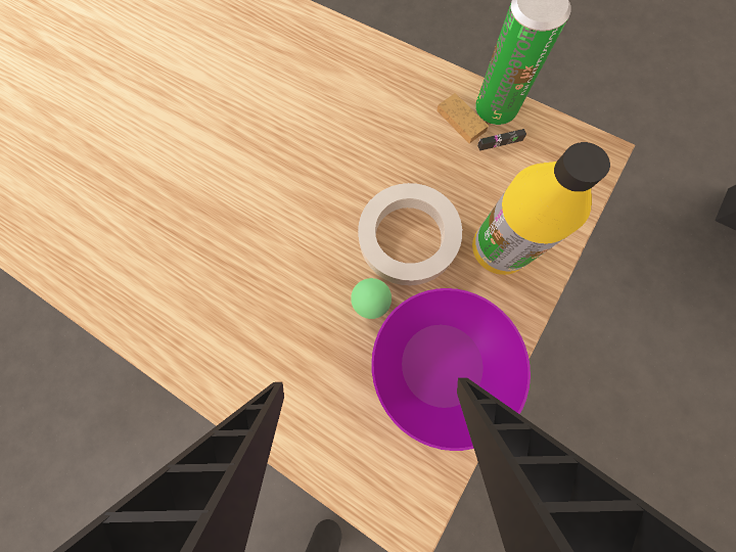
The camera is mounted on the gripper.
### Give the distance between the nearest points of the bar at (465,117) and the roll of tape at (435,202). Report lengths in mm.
89

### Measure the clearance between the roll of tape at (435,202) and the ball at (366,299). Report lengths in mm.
8

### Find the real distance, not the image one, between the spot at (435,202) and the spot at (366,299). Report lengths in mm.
136

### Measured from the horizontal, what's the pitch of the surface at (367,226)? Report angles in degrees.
0

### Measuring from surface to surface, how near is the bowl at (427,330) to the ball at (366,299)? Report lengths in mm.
13

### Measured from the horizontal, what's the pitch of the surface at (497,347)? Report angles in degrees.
53

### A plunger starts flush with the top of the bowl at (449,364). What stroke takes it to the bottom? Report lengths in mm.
44

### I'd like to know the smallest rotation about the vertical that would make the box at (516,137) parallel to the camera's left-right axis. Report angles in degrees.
13

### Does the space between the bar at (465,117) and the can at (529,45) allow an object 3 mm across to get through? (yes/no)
yes

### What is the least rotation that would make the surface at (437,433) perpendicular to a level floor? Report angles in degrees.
31

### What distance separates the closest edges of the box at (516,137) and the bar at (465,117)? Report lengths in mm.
8

